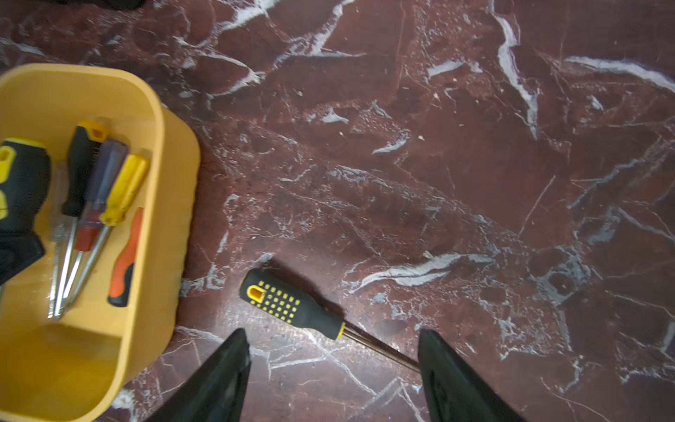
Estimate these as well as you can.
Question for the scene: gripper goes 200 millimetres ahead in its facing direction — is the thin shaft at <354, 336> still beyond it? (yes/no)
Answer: No
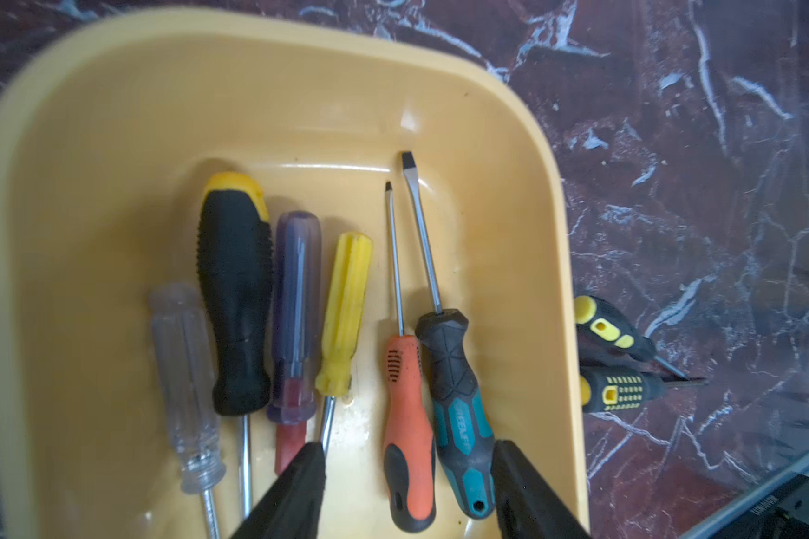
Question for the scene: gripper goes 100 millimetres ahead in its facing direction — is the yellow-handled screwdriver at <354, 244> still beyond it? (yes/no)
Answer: No
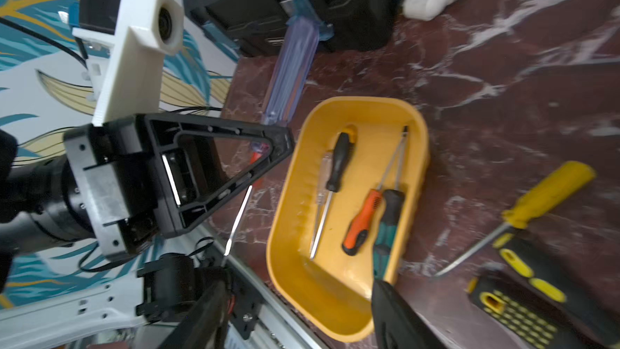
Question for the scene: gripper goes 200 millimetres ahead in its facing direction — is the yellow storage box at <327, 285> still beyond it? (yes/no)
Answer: No
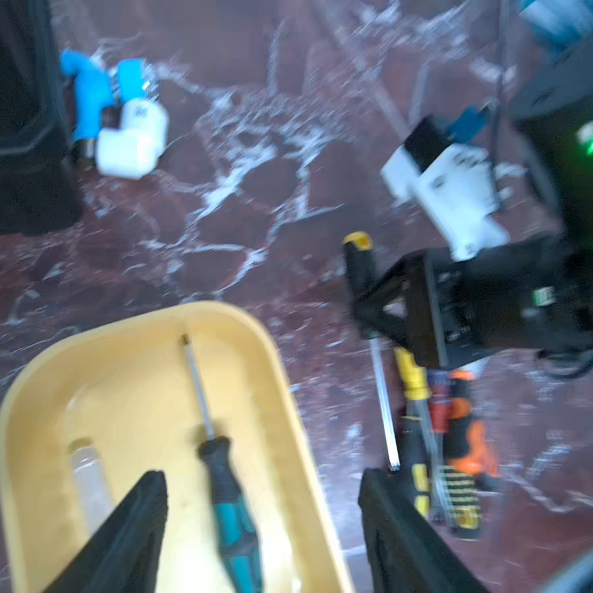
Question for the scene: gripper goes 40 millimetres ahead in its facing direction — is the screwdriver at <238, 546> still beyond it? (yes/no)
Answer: Yes
